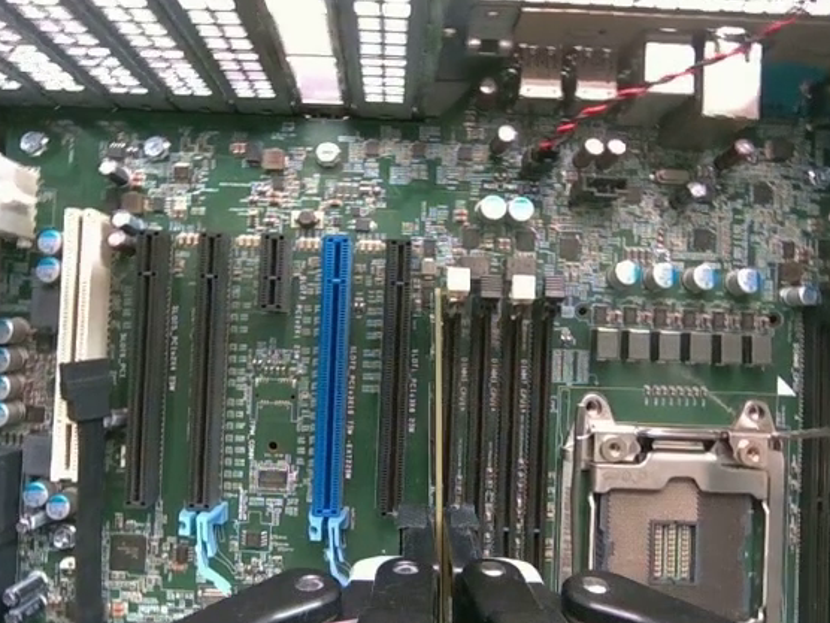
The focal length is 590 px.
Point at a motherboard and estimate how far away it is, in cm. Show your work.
Position in the image: (300, 281)
Endpoints: (6, 389), (802, 389)
Apparent span = 802 - 6 = 796 px
Real span ≈ 26.8 cm
Depth = focal length · real span / apparent span = 590 · 26.8 / 796 = 19.9 cm
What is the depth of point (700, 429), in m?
0.197
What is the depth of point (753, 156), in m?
0.202
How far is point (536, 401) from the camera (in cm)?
19.7
